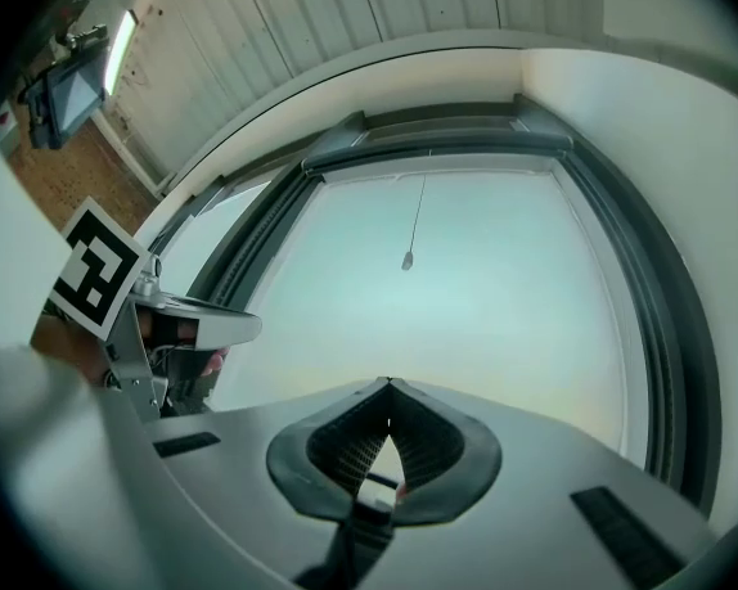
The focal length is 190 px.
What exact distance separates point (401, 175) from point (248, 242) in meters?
0.487

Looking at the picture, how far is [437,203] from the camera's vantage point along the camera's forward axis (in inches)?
16.81

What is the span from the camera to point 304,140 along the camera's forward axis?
1.124 metres

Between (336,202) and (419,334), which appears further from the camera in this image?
(336,202)

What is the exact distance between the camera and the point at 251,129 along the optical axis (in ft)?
3.609

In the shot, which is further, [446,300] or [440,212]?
[440,212]

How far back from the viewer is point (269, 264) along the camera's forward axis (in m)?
0.503

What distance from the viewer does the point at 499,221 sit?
34.3cm

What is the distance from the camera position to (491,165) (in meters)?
0.423

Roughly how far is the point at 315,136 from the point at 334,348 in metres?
1.429

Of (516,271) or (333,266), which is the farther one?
(333,266)

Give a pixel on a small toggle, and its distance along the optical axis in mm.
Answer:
(408, 262), 361 mm

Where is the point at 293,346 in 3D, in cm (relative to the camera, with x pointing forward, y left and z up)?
(35.3, 14.1, -9.7)

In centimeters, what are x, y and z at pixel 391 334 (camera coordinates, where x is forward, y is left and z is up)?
(30.5, -3.5, -6.4)

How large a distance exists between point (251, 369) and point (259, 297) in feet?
0.584

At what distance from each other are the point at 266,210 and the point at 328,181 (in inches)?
10.11

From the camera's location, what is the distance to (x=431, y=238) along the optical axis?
378 millimetres

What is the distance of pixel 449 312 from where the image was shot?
29.0cm
